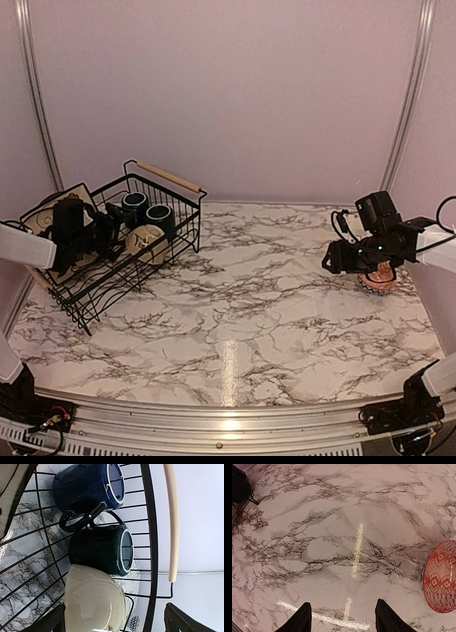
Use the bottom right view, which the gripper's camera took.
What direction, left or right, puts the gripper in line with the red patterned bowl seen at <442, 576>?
Right

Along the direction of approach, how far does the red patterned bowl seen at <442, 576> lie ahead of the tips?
Roughly 1.5 cm

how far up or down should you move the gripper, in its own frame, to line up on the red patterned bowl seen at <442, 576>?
1.3 cm up

